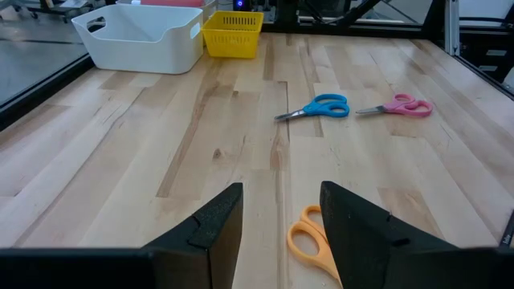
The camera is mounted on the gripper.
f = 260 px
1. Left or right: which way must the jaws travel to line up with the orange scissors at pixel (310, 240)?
right
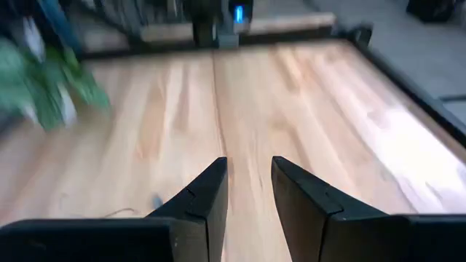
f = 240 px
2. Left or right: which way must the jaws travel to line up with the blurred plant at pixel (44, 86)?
left
